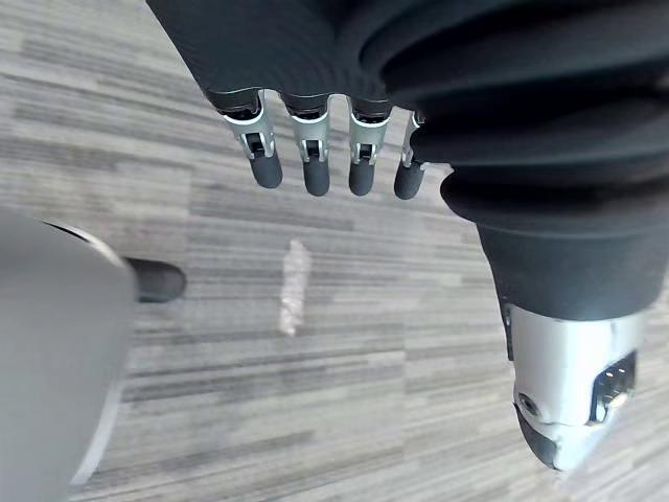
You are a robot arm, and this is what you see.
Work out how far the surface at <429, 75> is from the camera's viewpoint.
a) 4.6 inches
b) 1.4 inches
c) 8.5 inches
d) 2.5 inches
d
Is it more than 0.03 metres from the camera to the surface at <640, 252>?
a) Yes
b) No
a
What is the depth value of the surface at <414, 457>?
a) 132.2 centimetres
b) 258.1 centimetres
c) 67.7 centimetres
c
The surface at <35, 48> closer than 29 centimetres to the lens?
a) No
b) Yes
a
